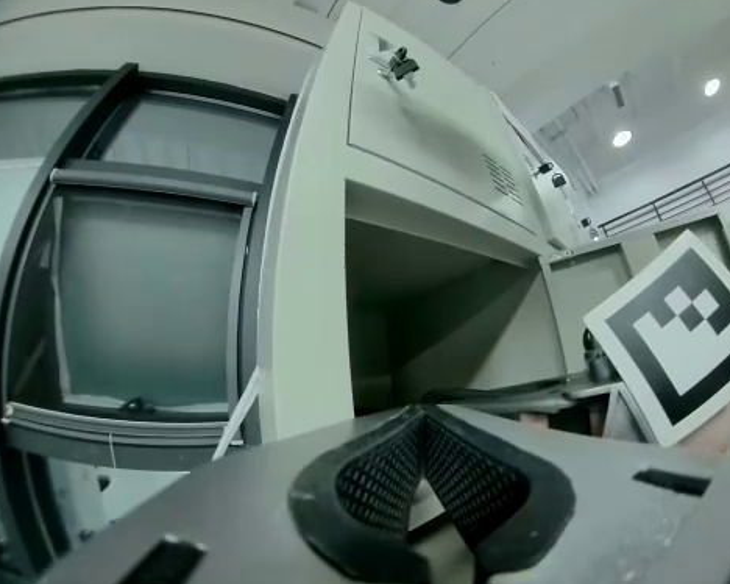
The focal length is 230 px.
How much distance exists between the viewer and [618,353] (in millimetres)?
59

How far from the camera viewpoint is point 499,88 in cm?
107.8

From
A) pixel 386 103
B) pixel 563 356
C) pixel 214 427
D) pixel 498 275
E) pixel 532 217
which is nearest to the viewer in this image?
pixel 386 103

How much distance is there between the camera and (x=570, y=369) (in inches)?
7.61

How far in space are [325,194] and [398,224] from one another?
2.43 inches

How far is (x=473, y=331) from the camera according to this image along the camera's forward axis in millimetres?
340

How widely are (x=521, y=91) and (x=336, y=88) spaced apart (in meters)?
1.73

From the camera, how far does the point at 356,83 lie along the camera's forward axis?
0.544 feet

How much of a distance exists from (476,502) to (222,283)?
827 millimetres

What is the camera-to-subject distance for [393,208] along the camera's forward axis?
0.495ft

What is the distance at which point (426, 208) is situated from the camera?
0.15 metres

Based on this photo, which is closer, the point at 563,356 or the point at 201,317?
the point at 563,356

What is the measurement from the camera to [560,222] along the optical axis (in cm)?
30.8

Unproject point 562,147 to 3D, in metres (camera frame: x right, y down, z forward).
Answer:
(3.489, -2.758, 2.966)

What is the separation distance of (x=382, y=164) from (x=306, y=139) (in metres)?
0.05

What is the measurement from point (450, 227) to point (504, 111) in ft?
1.55

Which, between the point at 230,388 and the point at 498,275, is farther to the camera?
the point at 230,388

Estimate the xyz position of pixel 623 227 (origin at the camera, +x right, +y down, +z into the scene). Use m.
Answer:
(5.445, -1.471, 3.097)

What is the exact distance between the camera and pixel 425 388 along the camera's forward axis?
0.44m

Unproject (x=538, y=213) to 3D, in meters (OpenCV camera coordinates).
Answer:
(0.248, -0.119, 0.273)

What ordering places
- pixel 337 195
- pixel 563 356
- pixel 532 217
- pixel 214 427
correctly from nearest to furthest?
1. pixel 337 195
2. pixel 563 356
3. pixel 532 217
4. pixel 214 427

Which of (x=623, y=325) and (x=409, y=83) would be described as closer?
(x=623, y=325)

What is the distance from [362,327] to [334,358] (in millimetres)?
452
